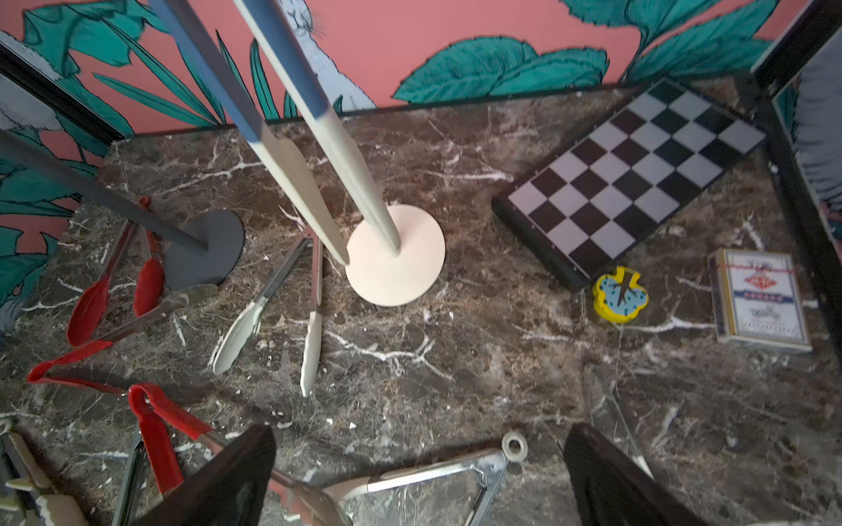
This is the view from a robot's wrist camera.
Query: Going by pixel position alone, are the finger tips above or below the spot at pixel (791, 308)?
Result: The finger tips appear below the spot at pixel (791, 308) in the image.
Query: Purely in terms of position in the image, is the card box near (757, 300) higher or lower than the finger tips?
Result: In the image, the card box near (757, 300) appears higher than the finger tips.
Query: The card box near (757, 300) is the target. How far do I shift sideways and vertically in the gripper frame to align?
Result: Move the gripper 0.330 metres to the right and 0.064 metres down.
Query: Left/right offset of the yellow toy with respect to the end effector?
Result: Just about 0.214 metres to the right.
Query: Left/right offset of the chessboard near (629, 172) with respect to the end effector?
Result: Just about 0.247 metres to the right.
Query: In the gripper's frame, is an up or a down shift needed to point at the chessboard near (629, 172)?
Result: You'd move up.
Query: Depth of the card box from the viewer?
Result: About 0.286 metres.
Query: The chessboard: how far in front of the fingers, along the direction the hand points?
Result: Roughly 0.297 metres ahead of the tips.
